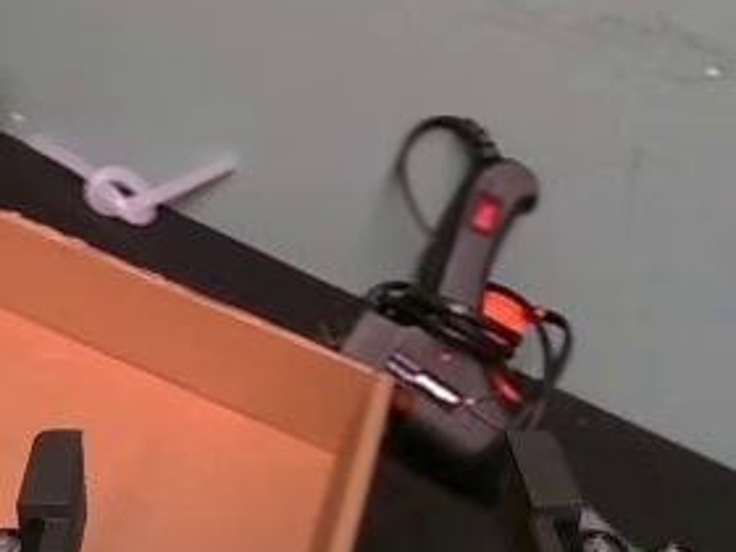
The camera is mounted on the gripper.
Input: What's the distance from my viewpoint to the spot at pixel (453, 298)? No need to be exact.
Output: approximately 0.37 meters
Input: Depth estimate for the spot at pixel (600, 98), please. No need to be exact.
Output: approximately 0.39 meters
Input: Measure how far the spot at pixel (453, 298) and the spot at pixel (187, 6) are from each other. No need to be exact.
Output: approximately 0.16 meters
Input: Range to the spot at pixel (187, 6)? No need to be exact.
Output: approximately 0.41 meters
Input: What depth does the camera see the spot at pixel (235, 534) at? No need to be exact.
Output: approximately 0.33 meters
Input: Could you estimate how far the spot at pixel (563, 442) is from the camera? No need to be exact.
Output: approximately 0.42 meters
